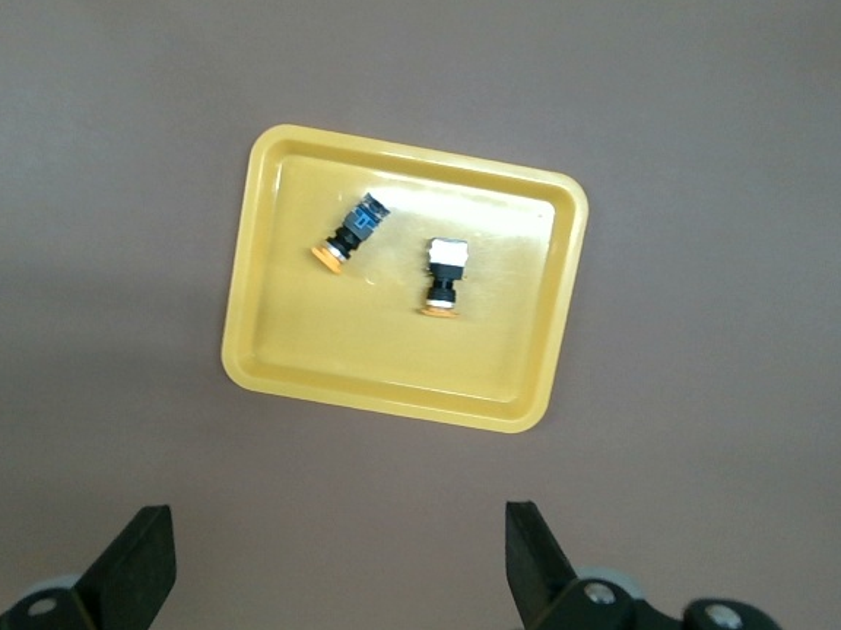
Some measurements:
sideways alignment to the yellow tray located at (389, 395) = Right: 2.7 cm.
the yellow tray located at (389, 395) depth = 58.0 cm.
